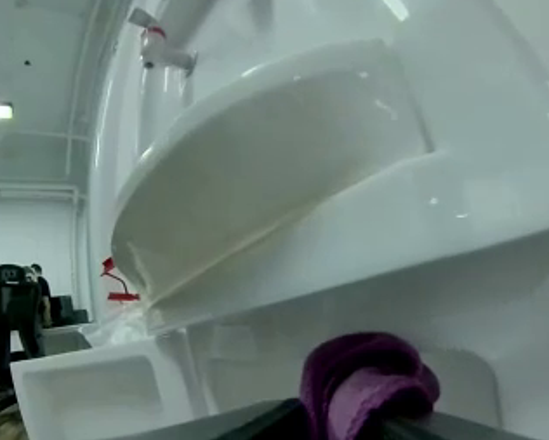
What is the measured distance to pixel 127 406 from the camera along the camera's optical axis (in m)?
0.26

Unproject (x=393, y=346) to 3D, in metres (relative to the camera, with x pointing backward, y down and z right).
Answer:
(-0.087, 0.049, 0.045)

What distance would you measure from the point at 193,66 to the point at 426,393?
314 millimetres

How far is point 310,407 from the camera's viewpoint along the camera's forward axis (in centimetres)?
9.0

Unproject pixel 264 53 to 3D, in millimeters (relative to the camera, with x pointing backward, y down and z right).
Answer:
(-150, -99, -9)

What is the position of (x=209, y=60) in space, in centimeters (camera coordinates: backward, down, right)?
(-22.5, -14.1, -6.1)

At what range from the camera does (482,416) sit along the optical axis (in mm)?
61

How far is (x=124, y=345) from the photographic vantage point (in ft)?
0.79

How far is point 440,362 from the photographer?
75 millimetres

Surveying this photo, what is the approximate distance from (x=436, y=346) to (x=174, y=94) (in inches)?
12.62

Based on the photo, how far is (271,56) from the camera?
0.470ft

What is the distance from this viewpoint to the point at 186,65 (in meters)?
0.26

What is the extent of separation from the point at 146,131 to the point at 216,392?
0.880 feet

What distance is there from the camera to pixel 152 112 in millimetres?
283

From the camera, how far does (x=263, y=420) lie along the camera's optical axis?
0.251ft
